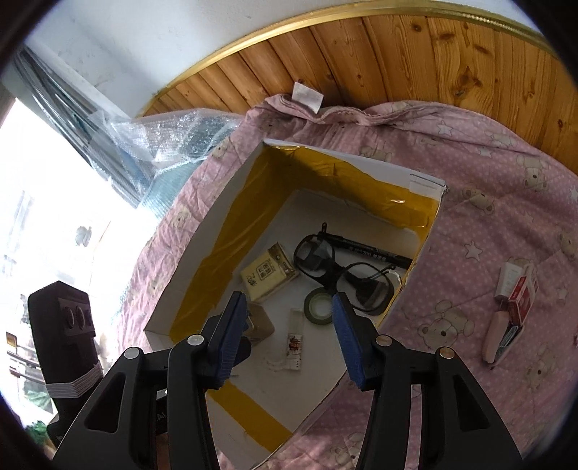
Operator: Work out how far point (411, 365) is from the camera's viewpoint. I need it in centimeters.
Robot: ~6.4 centimeters
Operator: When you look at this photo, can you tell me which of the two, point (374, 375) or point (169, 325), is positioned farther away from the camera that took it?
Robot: point (169, 325)
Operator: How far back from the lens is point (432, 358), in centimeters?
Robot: ~6.5 centimeters
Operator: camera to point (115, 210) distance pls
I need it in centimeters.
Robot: ~81.8 centimeters
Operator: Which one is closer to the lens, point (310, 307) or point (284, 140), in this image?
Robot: point (310, 307)
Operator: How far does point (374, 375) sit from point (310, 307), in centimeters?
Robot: ~21.4 centimeters
